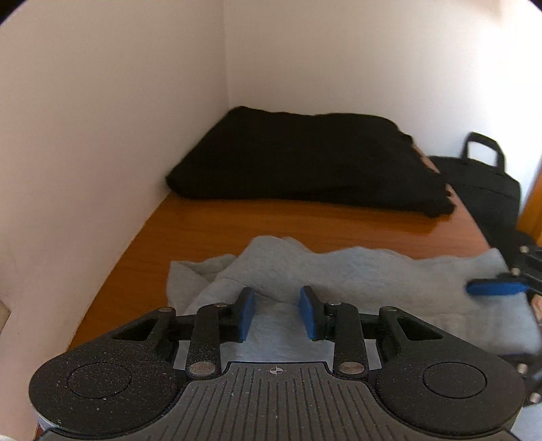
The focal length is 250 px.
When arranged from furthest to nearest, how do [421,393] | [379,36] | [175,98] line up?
[379,36], [175,98], [421,393]

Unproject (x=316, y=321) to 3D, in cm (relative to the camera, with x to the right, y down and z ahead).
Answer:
(1.6, 3.6, 9.6)

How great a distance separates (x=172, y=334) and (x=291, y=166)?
0.945 feet

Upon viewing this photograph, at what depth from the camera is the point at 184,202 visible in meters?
0.29

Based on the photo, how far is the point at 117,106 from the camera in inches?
7.80

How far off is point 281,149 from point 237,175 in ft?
0.32

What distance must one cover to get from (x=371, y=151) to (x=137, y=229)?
1.173 ft

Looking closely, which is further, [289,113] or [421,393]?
[289,113]

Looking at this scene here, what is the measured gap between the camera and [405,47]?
39.5 cm

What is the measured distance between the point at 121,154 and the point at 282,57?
17.04 inches

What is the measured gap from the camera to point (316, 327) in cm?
9.5

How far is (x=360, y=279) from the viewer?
0.16 metres

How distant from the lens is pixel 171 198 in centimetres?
30.0

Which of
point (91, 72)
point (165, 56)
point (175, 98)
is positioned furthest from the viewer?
point (175, 98)

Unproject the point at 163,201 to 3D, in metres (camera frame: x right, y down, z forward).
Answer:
(-0.142, -0.037, 0.295)

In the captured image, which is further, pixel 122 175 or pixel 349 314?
pixel 122 175

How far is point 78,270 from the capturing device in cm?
16.8

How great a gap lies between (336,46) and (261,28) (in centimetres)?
17.3

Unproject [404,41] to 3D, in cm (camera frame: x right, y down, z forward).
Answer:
(28.7, -42.2, 38.6)

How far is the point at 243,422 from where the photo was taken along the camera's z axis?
43 mm

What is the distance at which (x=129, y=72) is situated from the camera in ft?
0.65

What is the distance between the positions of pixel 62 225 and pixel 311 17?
1.884 feet

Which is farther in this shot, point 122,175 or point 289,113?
point 289,113
